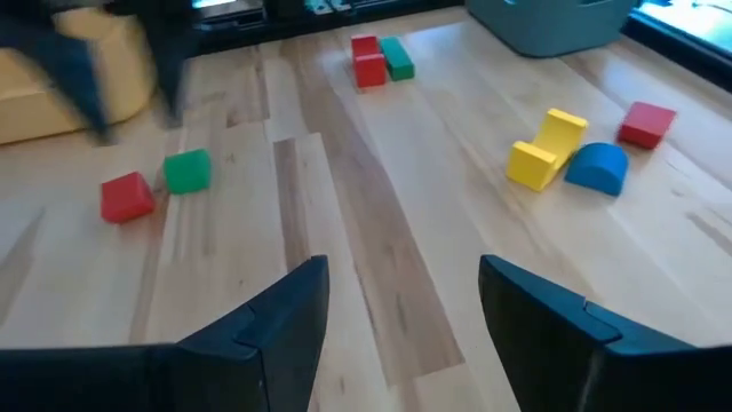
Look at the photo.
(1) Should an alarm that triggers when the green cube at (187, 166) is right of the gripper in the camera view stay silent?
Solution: yes
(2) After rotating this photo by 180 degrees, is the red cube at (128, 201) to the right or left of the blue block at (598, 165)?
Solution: right
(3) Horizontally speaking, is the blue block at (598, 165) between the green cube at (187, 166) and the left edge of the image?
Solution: no
